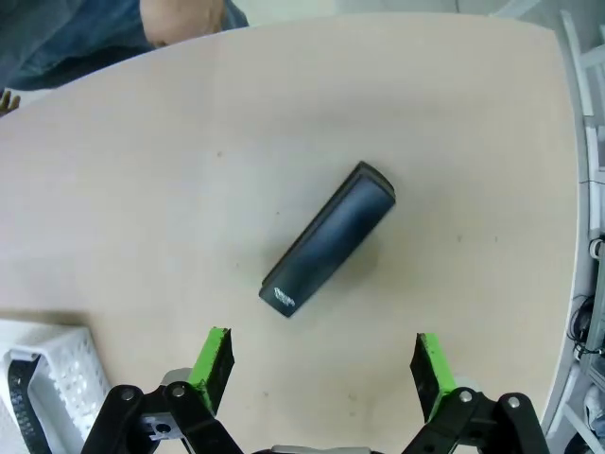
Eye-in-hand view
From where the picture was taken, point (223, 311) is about 274 millimeters away.
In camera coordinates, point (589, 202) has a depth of 1033 millimeters.
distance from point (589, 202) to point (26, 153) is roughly 1631 millimeters
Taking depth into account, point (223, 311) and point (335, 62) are 216 millimeters apart.
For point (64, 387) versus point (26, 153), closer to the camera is point (64, 387).
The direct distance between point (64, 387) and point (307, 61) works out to 339 millimeters.
